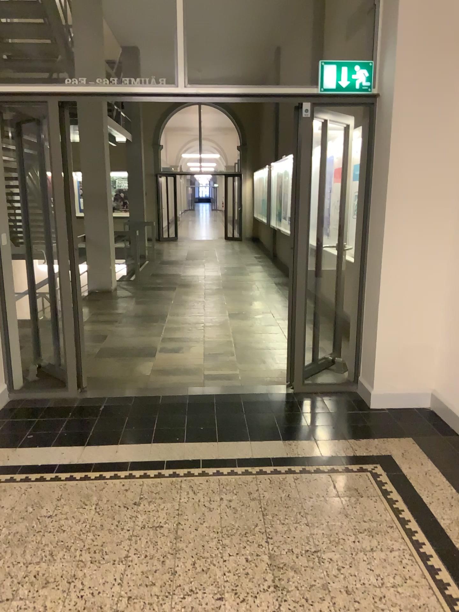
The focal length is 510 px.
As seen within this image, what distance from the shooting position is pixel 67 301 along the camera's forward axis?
148 inches

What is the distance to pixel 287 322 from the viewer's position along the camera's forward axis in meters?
4.18

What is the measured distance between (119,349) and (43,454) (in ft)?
6.54

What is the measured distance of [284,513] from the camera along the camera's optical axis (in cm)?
241

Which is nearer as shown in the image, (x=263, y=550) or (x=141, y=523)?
(x=263, y=550)

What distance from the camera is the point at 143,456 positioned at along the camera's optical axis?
9.40ft

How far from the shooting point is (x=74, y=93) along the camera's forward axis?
3373 millimetres

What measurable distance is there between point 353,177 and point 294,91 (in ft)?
3.66

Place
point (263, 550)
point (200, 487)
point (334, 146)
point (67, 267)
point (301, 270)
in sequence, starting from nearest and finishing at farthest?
point (263, 550) < point (200, 487) < point (67, 267) < point (301, 270) < point (334, 146)

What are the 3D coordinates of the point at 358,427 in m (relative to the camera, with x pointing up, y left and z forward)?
(-0.84, -0.85, 3.31)

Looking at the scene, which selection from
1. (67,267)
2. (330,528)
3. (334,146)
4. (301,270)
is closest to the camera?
(330,528)

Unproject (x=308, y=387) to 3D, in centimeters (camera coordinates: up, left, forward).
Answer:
(-68, -62, 395)

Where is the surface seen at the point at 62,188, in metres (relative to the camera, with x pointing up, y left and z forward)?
(0.76, 1.15, 3.51)

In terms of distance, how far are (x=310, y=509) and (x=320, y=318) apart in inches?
82.9

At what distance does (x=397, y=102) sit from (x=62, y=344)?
2.92 m

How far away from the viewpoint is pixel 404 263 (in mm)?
3455

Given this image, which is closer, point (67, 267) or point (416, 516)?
point (416, 516)

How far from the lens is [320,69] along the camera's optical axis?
3492mm

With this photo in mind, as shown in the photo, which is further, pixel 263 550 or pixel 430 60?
pixel 430 60

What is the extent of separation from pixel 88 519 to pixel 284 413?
5.15 feet

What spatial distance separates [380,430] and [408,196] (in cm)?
155

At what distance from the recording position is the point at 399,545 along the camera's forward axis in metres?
2.19

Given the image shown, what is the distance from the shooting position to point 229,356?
468cm
